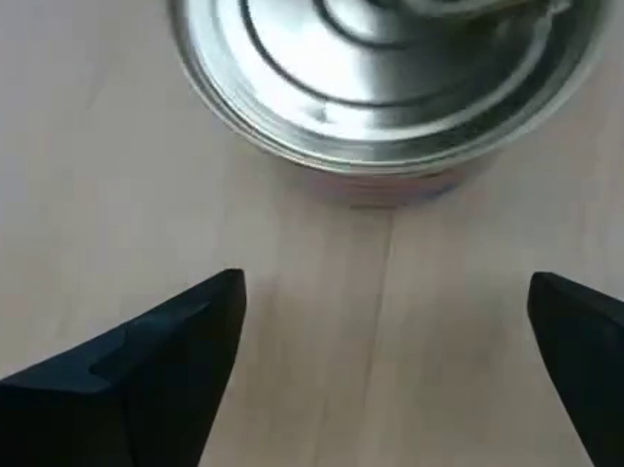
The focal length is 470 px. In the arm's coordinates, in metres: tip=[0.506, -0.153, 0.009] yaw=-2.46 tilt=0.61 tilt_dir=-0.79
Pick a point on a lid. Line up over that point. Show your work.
Lid: pixel (376, 58)
Spot straight below the gripper: (373, 296)
Error right in the image ≈ 0.002 m
Error up in the image ≈ 0.042 m
Image right, in the arm's axes = (cos(yaw), sin(yaw)) = (cos(-2.46), sin(-2.46)) = (-0.777, -0.630)
Image up, in the arm's axes = (-sin(yaw), cos(yaw)) = (0.630, -0.777)
Move = error right × image right + error up × image up = 0.002 × (-0.777, -0.630) + 0.042 × (0.630, -0.777) = (0.025, -0.034) m
New position = tip + move = (0.506, -0.153) + (0.025, -0.034) = (0.531, -0.187) m
Distance to move = √(0.025² + (-0.034)²) = 0.042 m
Lined up to begin with (within 0.02 m)? 0.042 ≥ 0.02, so no
